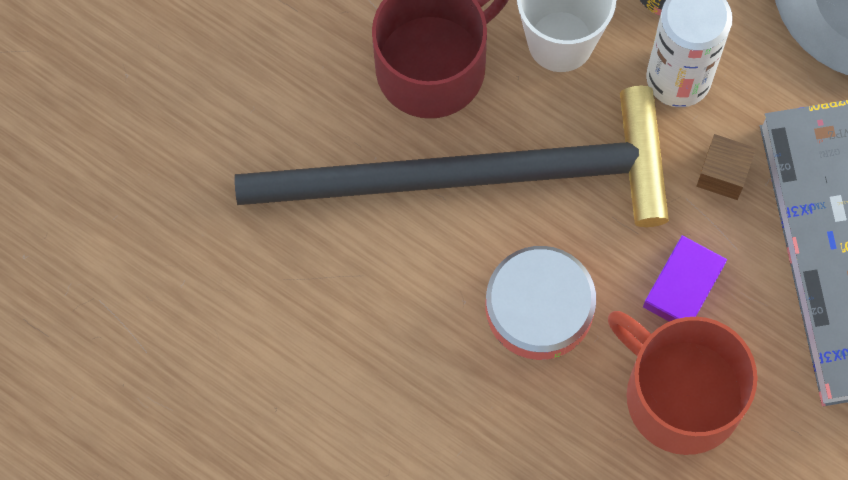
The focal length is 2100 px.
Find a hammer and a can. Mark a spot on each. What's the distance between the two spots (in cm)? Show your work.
Hammer: at (490, 169), depth ≈ 166.1 cm
Can: at (540, 302), depth ≈ 161.9 cm
Gap across the image ≈ 11.0 cm
Depth gap = 166.1 - 161.9 = 4.2 cm
Distance = √(gap across the image² + depth gap²) = √(11.0² + 4.2²) = 11.8 cm
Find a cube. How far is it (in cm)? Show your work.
Position in the image: (726, 167)
Edge pixels: (717, 193), (734, 141)
Size in the image = √((734 - 717)² + (193 - 141)²) = 55 px
Physical size ≈ 4.4 cm
Distance from the camera = focal length · physical size / size in the image = 2100 · 4.4 / 55 = 168.0 cm
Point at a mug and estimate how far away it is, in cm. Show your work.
Position in the image: (687, 381)
Edge pixels: (676, 319), (706, 451)
Size in the image = √((706 - 676)² + (451 - 319)²) = 135 px
Physical size ≈ 10.3 cm
Distance from the camera = focal length · physical size / size in the image = 2100 · 10.3 / 135 = 160.2 cm
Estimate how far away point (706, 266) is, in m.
1.64
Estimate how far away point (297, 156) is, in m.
1.69
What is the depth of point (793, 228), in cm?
163.9
